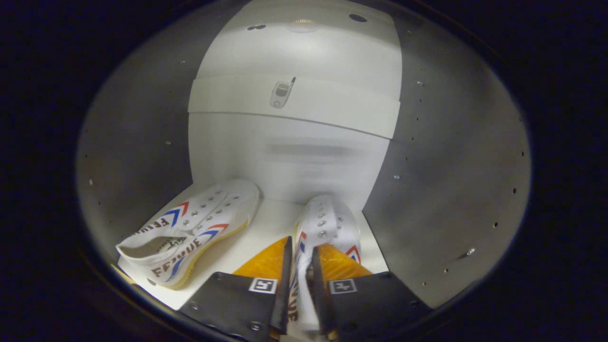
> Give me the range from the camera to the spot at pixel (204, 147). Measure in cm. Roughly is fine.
22 centimetres.
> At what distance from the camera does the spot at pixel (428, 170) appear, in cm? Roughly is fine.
13 centimetres.
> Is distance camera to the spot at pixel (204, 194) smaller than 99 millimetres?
Nope.
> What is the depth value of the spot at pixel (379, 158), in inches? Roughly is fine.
9 inches.
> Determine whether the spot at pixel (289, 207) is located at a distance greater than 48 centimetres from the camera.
Nope.
